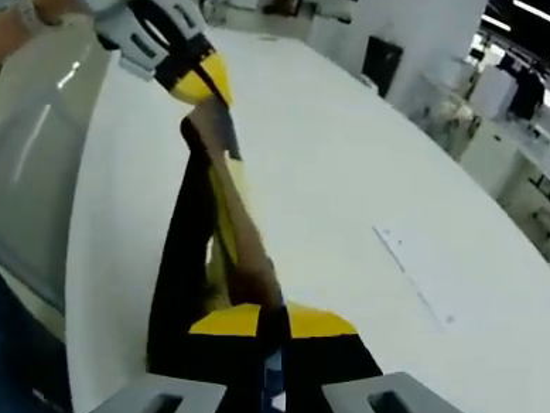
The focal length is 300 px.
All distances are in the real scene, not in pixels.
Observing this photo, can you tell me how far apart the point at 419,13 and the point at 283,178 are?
8.786 feet

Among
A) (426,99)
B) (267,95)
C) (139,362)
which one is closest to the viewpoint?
(139,362)

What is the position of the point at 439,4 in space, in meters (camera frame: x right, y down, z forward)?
(1.587, -1.871, 2.060)

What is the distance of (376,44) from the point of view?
93.34 inches

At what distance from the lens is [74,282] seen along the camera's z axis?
0.358 m

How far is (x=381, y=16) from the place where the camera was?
256.9 cm

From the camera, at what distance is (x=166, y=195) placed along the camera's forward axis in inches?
21.02

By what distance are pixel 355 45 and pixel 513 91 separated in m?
1.860

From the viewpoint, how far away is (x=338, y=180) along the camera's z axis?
2.315ft

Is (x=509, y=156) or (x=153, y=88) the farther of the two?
(x=509, y=156)

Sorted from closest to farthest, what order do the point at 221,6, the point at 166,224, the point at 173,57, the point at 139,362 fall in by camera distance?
the point at 173,57
the point at 139,362
the point at 166,224
the point at 221,6

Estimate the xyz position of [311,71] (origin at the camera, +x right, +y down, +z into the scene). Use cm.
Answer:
(17.8, -64.5, 132.9)

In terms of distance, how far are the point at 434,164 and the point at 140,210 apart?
35.49 inches

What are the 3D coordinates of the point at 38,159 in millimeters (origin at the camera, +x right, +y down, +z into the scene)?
(-440, -75, 427)

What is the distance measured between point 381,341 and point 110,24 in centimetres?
51.6

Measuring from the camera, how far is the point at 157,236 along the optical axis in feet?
1.523

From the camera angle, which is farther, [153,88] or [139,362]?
[153,88]

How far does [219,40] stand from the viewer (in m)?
1.412

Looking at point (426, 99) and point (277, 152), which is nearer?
point (277, 152)

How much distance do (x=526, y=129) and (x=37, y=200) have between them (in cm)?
367.9

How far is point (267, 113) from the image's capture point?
0.875m

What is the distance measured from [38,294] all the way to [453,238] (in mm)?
829

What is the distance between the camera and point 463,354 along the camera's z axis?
412mm
